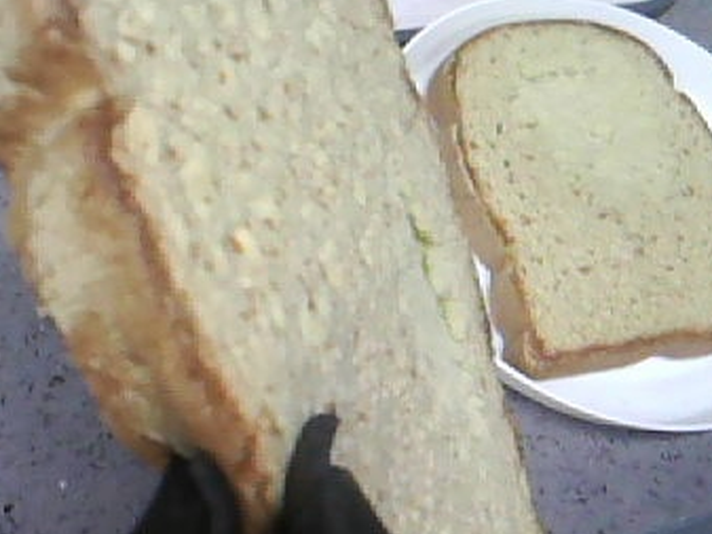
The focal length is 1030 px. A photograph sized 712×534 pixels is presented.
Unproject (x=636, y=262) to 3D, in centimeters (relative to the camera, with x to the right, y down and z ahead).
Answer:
(9.6, -0.1, 36.6)

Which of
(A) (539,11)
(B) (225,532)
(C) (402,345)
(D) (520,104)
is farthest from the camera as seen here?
(A) (539,11)

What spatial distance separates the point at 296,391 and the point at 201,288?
2.1 centimetres

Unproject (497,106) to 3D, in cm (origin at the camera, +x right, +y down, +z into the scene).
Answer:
(5.0, -5.7, 37.9)

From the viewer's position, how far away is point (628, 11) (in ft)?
1.407

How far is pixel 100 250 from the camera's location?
110 mm

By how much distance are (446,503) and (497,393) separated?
33 millimetres

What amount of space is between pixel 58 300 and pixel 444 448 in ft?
0.247

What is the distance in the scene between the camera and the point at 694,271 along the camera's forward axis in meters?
0.372

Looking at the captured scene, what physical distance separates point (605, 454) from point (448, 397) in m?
0.194

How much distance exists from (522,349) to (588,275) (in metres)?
0.038

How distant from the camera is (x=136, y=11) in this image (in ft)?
0.383

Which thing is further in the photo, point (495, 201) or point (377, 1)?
point (495, 201)

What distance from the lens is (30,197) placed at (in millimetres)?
113

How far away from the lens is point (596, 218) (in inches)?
14.53

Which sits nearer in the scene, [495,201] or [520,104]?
[495,201]

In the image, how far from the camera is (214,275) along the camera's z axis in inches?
4.55

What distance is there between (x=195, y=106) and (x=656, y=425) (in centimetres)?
25.5

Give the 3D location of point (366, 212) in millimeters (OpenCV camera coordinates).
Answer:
(2, -8, 156)

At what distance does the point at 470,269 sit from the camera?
0.191 meters

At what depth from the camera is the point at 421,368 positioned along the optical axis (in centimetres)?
16.4

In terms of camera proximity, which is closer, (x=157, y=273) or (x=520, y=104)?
(x=157, y=273)

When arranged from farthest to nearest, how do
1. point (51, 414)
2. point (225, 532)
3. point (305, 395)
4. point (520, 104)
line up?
point (520, 104) → point (51, 414) → point (305, 395) → point (225, 532)
